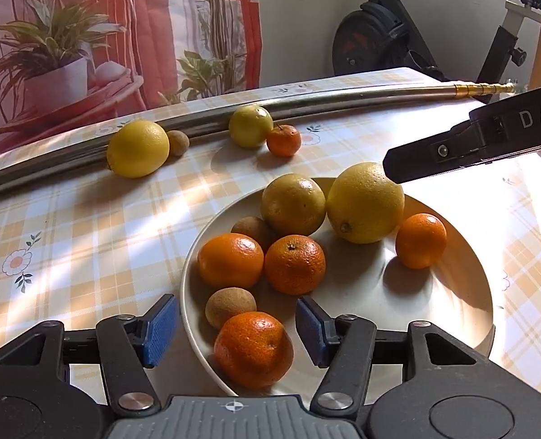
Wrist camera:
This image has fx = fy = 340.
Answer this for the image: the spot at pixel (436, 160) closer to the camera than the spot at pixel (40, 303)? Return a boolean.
True
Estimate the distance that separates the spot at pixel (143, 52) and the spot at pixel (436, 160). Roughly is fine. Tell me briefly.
roughly 743 mm
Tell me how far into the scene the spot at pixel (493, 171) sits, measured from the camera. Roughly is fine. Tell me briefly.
Close to 335 mm.
